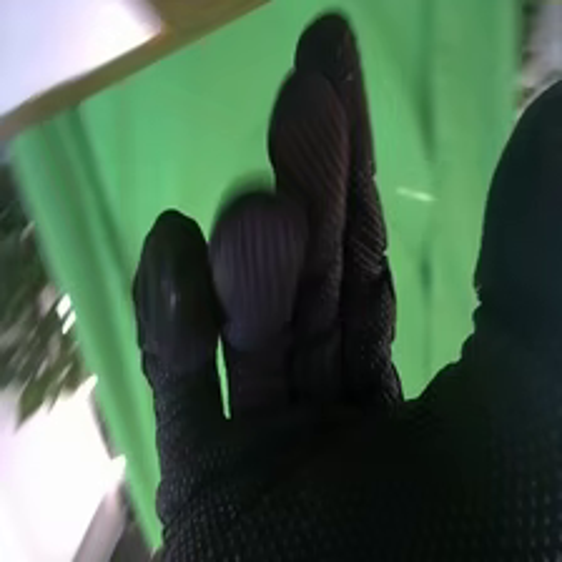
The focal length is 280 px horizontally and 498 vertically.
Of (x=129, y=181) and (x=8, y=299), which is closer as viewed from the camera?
(x=129, y=181)

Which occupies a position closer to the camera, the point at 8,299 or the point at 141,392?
the point at 141,392

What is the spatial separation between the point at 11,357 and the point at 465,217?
327.6 centimetres

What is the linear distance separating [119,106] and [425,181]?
4.057 feet

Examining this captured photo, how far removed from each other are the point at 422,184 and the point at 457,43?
33.5 cm

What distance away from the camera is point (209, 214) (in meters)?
1.16

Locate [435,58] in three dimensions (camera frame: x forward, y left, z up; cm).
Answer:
(112.9, -60.8, 49.7)

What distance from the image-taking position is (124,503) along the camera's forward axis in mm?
3603

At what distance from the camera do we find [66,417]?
270.6cm

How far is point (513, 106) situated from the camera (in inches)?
45.38

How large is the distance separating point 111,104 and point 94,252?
14.20 inches

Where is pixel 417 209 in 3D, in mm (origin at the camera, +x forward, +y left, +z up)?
(1192, -565, 165)

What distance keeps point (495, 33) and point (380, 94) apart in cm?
48.8

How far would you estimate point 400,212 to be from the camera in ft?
3.91

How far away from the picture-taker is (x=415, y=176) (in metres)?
1.18

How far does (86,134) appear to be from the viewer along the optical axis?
111.2 centimetres

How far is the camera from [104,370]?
1262 mm

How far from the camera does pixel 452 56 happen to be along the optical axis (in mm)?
1133

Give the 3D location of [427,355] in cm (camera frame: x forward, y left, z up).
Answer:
(128.4, -65.5, -19.4)

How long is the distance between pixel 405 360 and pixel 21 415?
121.88 inches

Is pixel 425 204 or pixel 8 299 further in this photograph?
pixel 8 299
